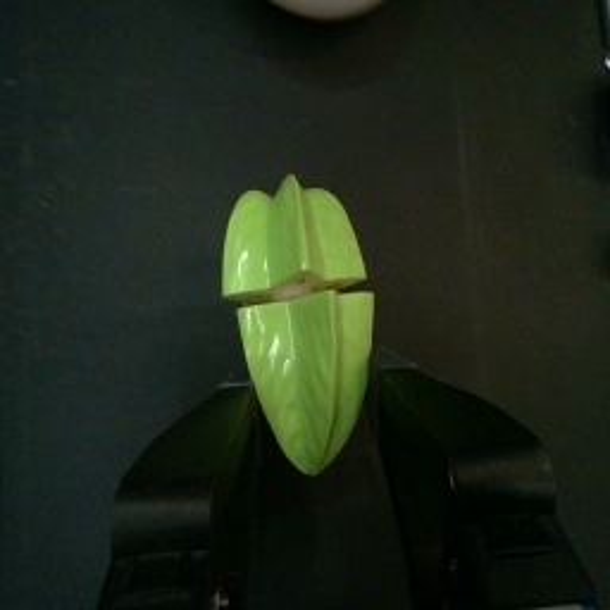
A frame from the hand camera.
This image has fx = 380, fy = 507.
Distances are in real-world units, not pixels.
The vector from the spot at pixel (503, 518) to the spot at pixel (468, 475) has a length of 1 centimeter.
The distance between the lens and the spot at pixel (184, 503) is 7 centimeters.
The distance from the camera to the spot at pixel (503, 518) is 7 centimeters.
